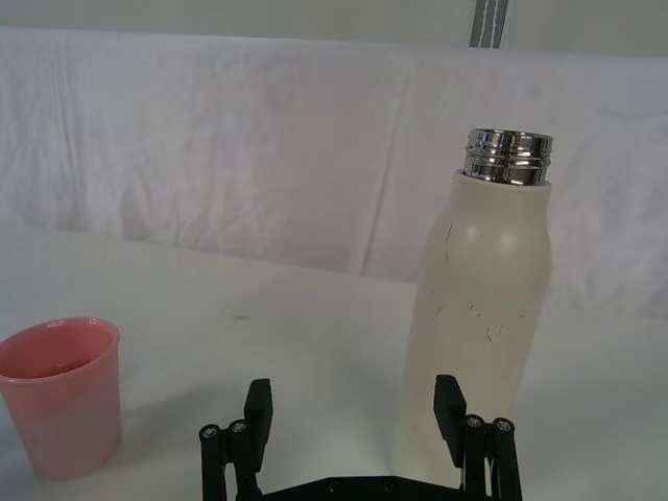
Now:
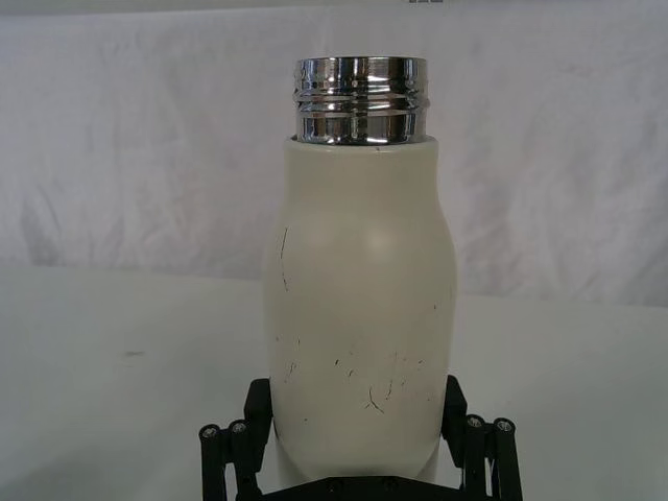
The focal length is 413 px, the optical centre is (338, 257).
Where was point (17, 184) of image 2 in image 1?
[122, 171]
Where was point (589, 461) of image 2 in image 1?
[607, 427]
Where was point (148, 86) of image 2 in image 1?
[248, 98]
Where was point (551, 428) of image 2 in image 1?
[578, 402]
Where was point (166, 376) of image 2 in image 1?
[267, 338]
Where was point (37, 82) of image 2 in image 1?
[153, 89]
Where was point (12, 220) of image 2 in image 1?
[112, 202]
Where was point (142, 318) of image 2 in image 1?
[235, 293]
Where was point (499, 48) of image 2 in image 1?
[553, 92]
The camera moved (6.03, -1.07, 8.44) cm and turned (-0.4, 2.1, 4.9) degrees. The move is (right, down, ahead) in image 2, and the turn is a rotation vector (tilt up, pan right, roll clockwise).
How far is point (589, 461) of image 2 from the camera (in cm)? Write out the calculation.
Match in image 1: (607, 427)
Lens distortion: small
Without the rotation = (607, 427) rotated by (0.4, -2.1, -4.9) degrees = (598, 397)
Disparity in y = 397 − 461 = -64 px
Pixels from centre = 397 − 257 = 140 px
Depth = (focal length × move down − pixels from centre × move ahead) ÷ disparity = (413 × (-1.07) − 140 × 8.44) ÷ (-64) = (-441.91 − 1181.6) ÷ (-64) = -1623.51 ÷ (-64) = 25.4 cm
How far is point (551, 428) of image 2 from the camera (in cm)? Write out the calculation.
Match in image 1: (578, 402)
Lens distortion: small
Without the rotation = (578, 402) rotated by (0.4, -2.1, -4.9) degrees = (569, 376)
Disparity in y = 376 − 428 = -52 px
Pixels from centre = 376 − 257 = 119 px
Depth = (focal length × move down − pixels from centre × move ahead) ÷ disparity = (413 × (-1.07) − 119 × 8.44) ÷ (-52) = (-441.91 − 1004.36) ÷ (-52) = -1446.27 ÷ (-52) = 27.8 cm
